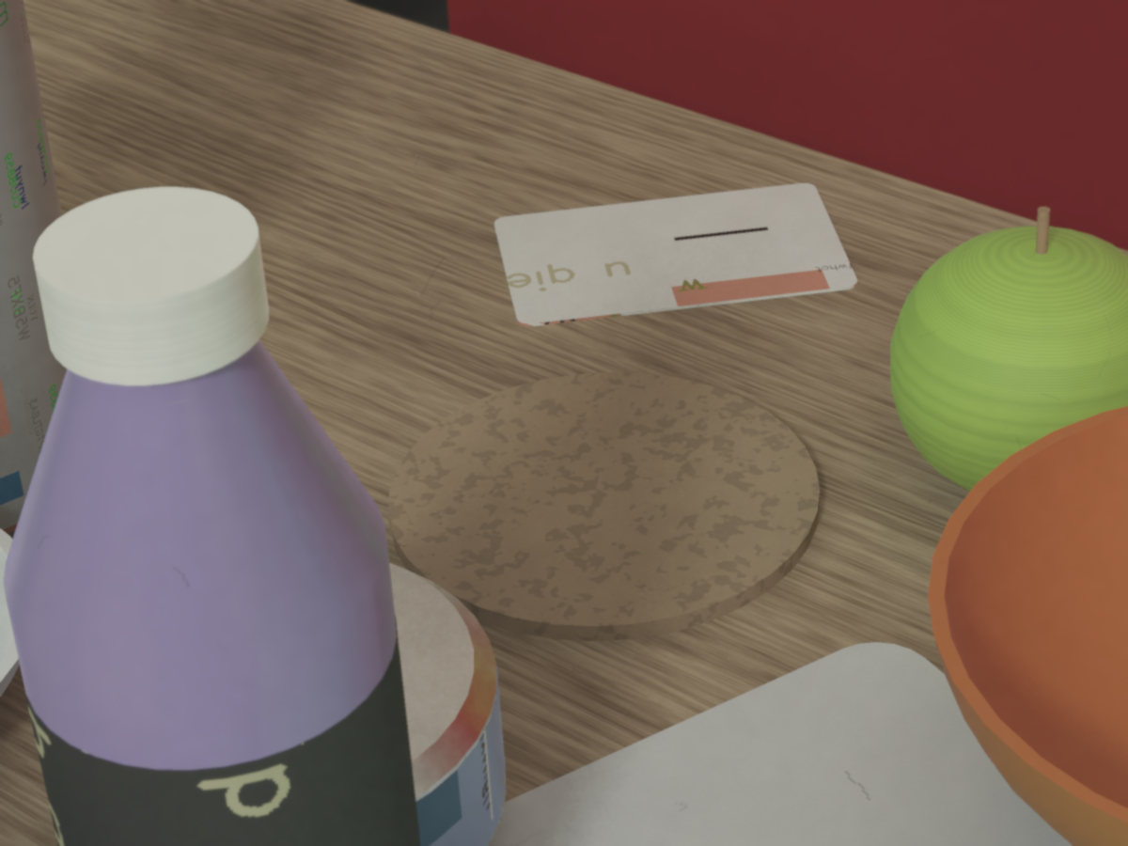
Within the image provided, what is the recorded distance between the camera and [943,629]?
1.568ft

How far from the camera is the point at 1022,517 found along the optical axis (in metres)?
0.522

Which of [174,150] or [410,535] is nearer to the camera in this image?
[410,535]

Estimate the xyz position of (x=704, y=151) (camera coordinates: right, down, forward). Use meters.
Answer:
(0.038, -0.074, 0.723)

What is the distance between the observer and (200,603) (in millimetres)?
359

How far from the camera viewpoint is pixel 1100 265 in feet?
1.828

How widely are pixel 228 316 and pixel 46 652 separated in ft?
0.186

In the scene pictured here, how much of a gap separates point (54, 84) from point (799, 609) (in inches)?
12.91

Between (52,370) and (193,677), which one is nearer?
(193,677)

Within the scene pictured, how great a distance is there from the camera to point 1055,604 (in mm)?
524

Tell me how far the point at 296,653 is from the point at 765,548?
218 mm

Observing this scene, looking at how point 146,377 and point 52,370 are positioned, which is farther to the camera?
point 52,370

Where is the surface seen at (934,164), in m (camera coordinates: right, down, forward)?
(0.127, -0.088, 0.906)

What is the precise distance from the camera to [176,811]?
14.74 inches

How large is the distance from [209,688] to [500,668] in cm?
18.7

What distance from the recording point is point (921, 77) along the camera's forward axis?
89.2 centimetres

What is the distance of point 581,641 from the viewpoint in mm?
551
